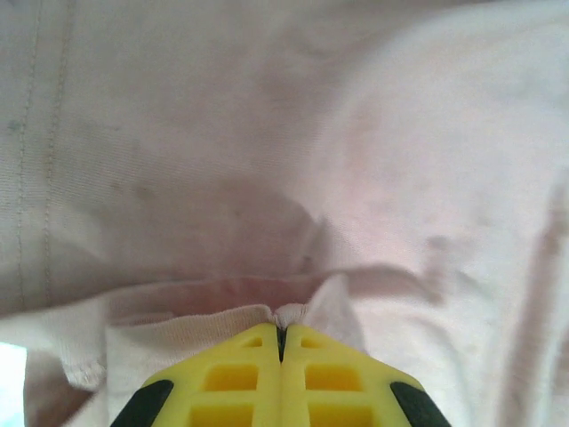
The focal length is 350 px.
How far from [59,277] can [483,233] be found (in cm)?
22.0

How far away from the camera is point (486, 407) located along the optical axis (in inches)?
11.15

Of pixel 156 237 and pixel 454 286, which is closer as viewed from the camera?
pixel 156 237

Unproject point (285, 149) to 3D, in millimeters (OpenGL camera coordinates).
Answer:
(3, 25, -130)

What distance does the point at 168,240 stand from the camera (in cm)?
11.4

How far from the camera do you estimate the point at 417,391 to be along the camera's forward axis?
61 mm

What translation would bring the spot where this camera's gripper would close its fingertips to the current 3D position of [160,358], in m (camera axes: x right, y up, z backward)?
(-0.036, -0.008, -0.011)

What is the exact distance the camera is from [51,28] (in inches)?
3.47

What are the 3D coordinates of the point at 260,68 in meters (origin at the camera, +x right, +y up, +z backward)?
(-0.006, 0.050, -0.118)

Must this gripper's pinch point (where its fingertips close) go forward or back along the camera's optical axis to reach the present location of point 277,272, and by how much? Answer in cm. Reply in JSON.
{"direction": "forward", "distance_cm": 4.6}

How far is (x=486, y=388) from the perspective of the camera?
0.274m

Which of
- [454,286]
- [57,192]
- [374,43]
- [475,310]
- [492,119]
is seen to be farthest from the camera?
[475,310]

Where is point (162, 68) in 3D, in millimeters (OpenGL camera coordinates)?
(-35, 44, -103)

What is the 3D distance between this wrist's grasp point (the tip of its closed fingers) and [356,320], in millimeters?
81

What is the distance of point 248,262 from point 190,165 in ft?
0.138

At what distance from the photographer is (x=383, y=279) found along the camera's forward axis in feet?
0.578

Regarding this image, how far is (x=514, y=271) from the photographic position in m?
0.246

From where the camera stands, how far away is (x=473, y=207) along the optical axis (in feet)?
0.657

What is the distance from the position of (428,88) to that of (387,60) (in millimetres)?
29

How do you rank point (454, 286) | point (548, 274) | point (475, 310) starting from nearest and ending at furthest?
point (454, 286) < point (475, 310) < point (548, 274)

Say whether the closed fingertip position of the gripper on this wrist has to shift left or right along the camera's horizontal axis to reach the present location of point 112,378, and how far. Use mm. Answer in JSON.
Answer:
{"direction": "left", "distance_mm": 50}

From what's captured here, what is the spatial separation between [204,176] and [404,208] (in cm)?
10.3

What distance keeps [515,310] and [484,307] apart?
0.156 ft

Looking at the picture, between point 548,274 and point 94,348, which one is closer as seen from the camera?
point 94,348

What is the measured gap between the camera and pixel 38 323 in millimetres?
97

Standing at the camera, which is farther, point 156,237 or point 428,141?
point 428,141

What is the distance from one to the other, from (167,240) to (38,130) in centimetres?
4.7
